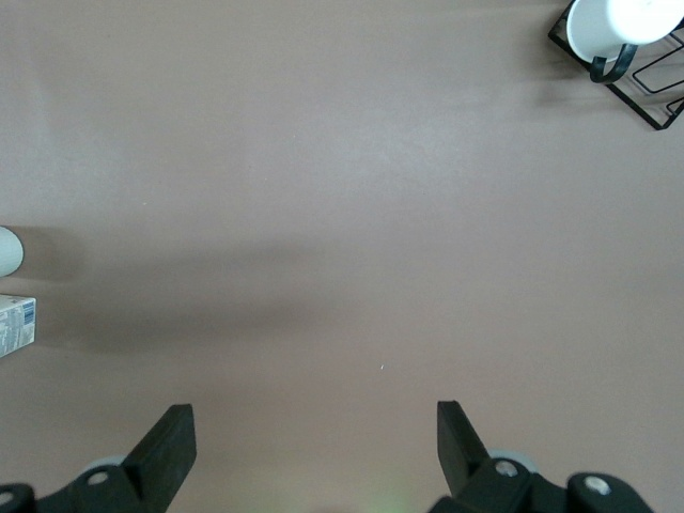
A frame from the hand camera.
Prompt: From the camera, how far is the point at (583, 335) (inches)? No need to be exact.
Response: 26 inches

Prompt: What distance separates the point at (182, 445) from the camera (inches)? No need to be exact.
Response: 5 inches

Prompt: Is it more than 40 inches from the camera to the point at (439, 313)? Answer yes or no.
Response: no

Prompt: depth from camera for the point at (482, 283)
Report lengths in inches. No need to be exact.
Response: 25 inches

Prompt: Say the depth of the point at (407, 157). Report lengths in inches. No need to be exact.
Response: 24 inches

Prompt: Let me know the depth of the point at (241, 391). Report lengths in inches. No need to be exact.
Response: 26 inches

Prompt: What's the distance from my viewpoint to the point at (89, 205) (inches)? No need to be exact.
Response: 24 inches

